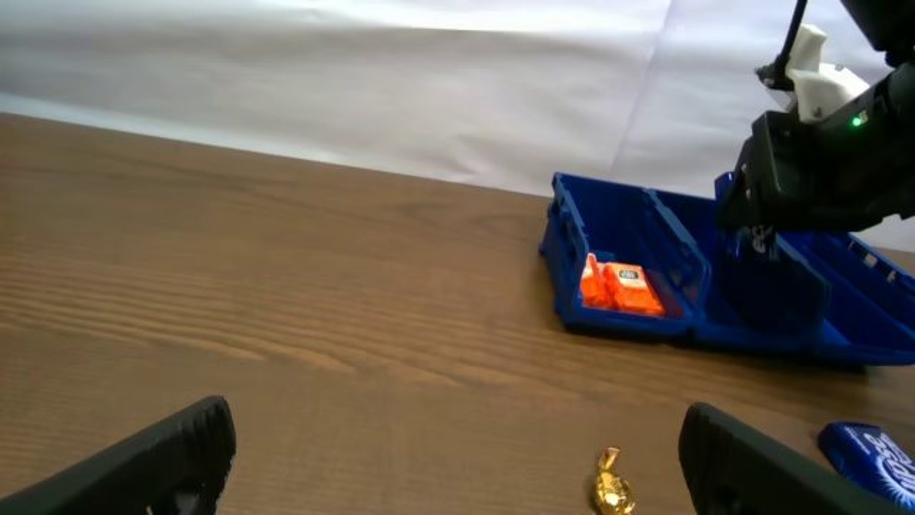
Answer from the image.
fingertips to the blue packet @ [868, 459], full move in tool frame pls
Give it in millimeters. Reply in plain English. Move 254 mm to the right, 167 mm down and 147 mm forward.
